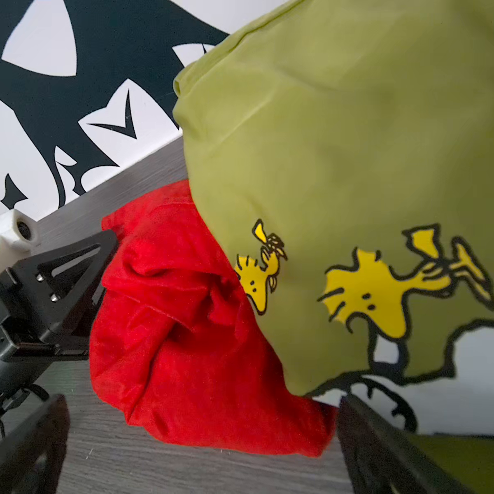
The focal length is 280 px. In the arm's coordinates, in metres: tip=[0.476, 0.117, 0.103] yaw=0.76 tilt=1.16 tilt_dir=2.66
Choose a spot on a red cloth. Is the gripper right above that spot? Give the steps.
Red cloth: pixel (185, 364)
Going straight down, the gripper lands at: (271, 416)
Error right in the image ≈ -0.039 m
Error up in the image ≈ 0.024 m
Image right, in the arm's axes = (cos(yaw), sin(yaw)) = (cos(0.76), sin(0.76)) = (0.725, 0.689)
Image up, in the arm's axes = (-sin(yaw), cos(yaw)) = (-0.689, 0.725)
Move = error right * image right + error up * image up = -0.039 * (0.725, 0.689) + 0.024 * (-0.689, 0.725) = (-0.045, -0.009) m
Goal = tip + move = (0.476, 0.117) + (-0.045, -0.009) = (0.431, 0.108) m
Distance to move = sqrt((-0.045)^2 + (-0.009)^2) = 0.046 m
Lined up (within 0.02 m)? 0.046 >= 0.02, so no
